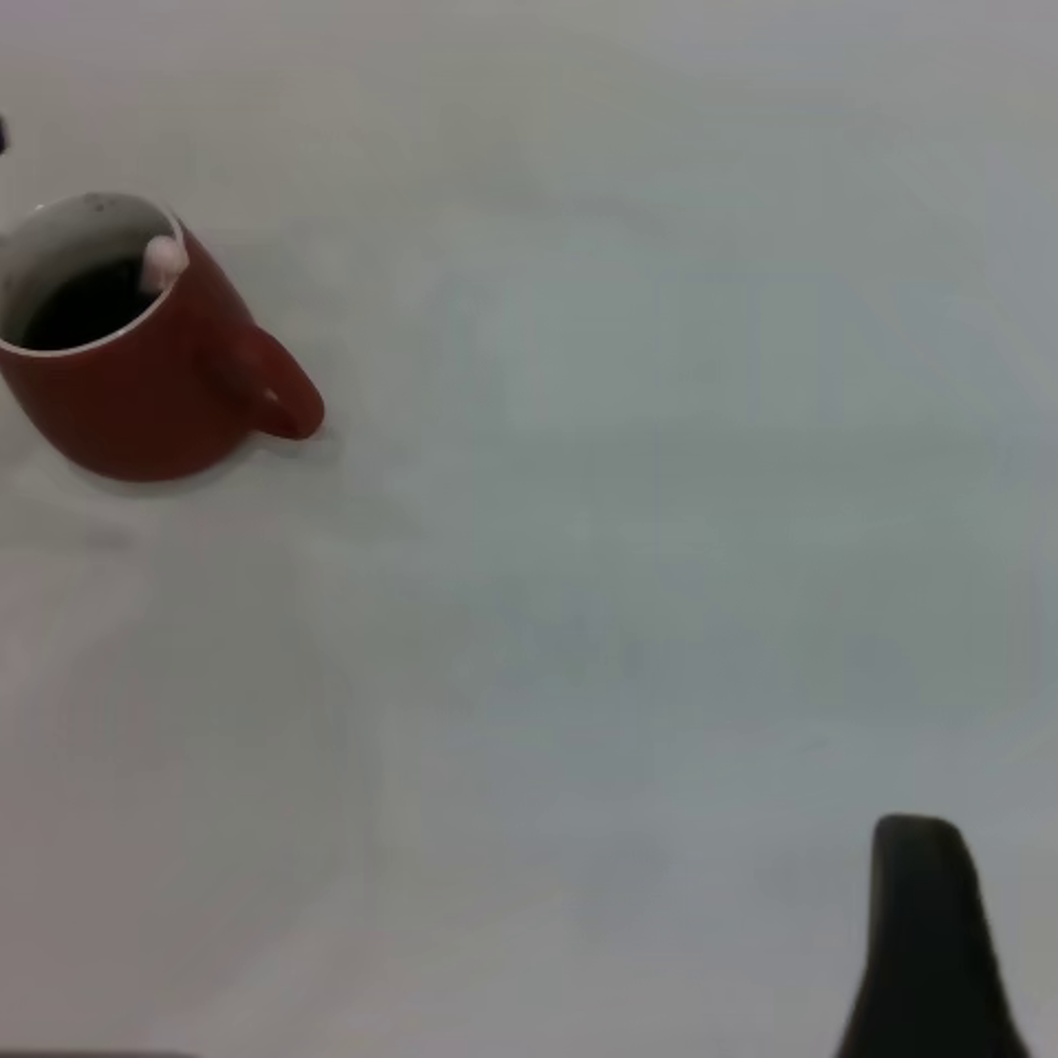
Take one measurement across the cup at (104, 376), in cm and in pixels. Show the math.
Real span ≈ 9.8 cm
Opposite edges: (38, 430), (226, 278)
Apparent span = √((226 − 38)² + (430 − 278)²) = 242 px
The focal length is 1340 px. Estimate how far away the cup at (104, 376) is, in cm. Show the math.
Depth = focal length × real span / apparent span = 1340 × 9.8 / 242 = 54.3 cm
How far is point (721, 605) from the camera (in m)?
0.534
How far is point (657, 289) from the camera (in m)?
0.613
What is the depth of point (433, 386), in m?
0.588
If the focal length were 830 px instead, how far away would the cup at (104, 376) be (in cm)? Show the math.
Depth = focal length × real span / apparent span = 830 × 9.8 / 242 = 33.6 cm
